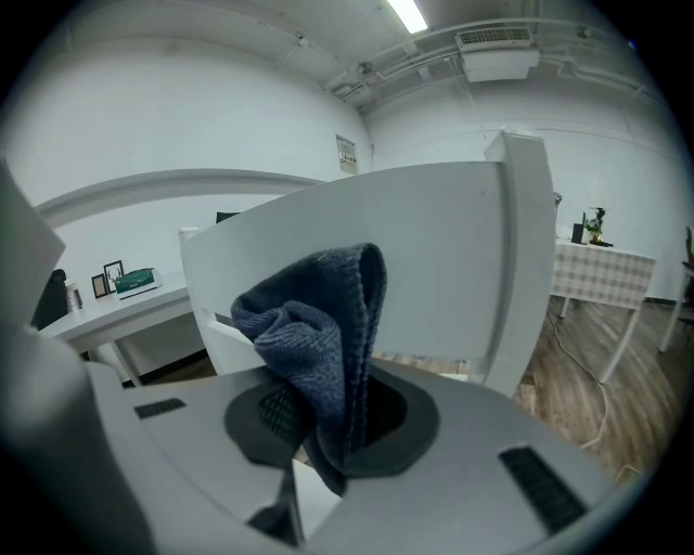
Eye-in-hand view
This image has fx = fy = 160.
Distance of the surface at column 341, row 237 from the lens? Report lengths in inches. Just the number.
3.6
Does the gap between the lens and the surface at column 197, row 259 exceed 8 inches? (yes/no)
no
Is it more than 6.4 inches from the camera to the surface at column 329, row 245? (yes/no)
no
Give the depth of the surface at column 278, row 134 relative to the camera. Report lengths in inches. Just the number.
47.8
I want to know how far the surface at column 384, row 162 is from the camera. Report lengths in inches. Just the number.
90.0
